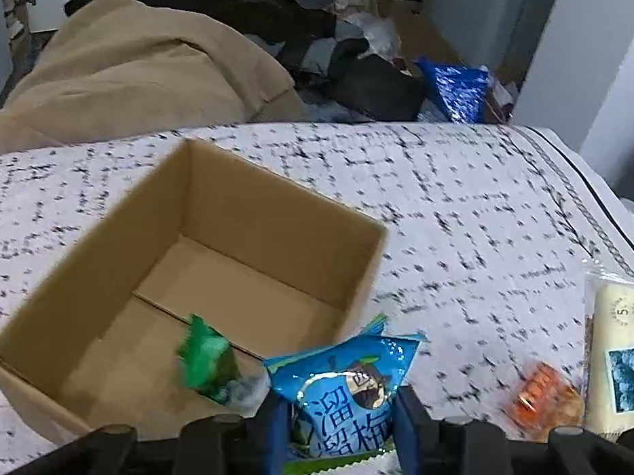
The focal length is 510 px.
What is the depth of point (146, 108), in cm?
58.6
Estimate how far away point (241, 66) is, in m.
0.826
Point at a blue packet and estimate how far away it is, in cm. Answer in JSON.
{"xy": [339, 389], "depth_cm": 12.5}
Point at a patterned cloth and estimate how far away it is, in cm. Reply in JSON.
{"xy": [497, 218], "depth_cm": 47.7}
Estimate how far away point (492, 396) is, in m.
0.348
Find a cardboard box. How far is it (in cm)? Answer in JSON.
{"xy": [214, 236], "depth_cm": 37.6}
